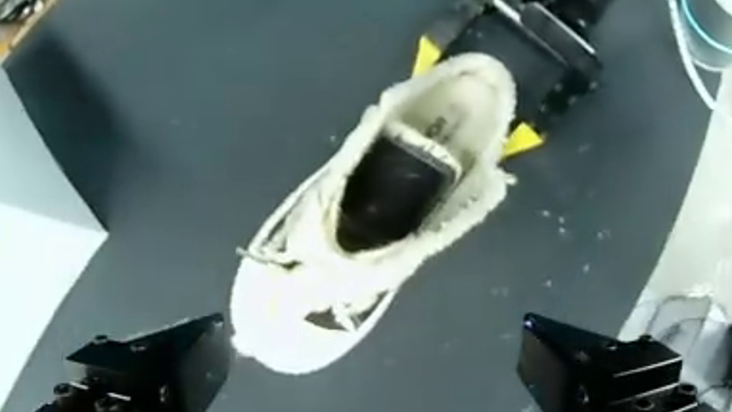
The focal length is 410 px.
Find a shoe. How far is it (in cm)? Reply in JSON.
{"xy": [412, 179], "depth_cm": 22.4}
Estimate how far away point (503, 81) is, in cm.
28.2
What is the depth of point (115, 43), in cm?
32.8
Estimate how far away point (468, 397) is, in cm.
26.7
